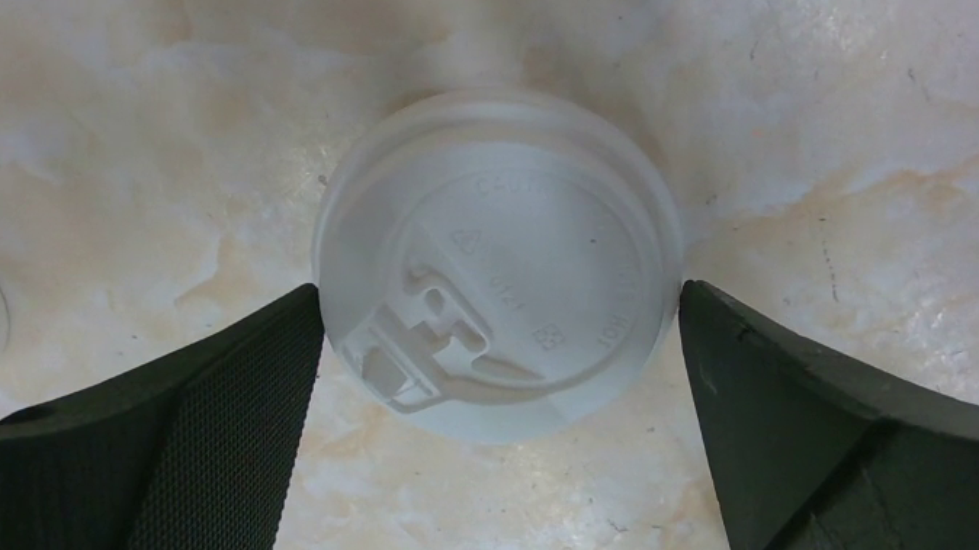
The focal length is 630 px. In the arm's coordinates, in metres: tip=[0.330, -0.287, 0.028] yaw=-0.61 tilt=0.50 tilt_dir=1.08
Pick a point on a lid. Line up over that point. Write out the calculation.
Lid: pixel (497, 253)
Spot straight below the gripper: (501, 297)
Error right in the picture ~ 0.001 m
Error up in the picture ~ 0.020 m
Picture right, in the arm's axes = (cos(yaw), sin(yaw)) = (cos(-0.61), sin(-0.61)) = (0.820, -0.573)
Picture up, in the arm's axes = (-sin(yaw), cos(yaw)) = (0.573, 0.820)
Move = error right * picture right + error up * picture up = 0.001 * (0.820, -0.573) + 0.020 * (0.573, 0.820) = (0.012, 0.016) m
Target = tip + move = (0.330, -0.287) + (0.012, 0.016) = (0.342, -0.271) m
Distance to move = sqrt(0.012**2 + 0.016**2) = 0.02000 m
Lined up to begin with (within 0.02 m)? 0.02000 >= 0.02, so no
